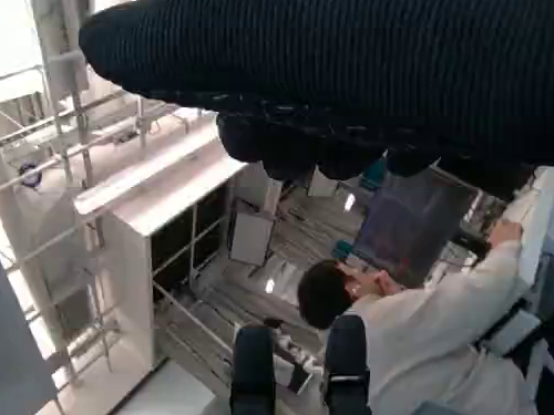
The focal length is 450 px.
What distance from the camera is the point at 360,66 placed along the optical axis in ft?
0.210

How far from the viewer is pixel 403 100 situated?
6.3 cm

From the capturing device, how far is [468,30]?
0.057m

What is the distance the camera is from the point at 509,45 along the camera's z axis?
2.17 inches
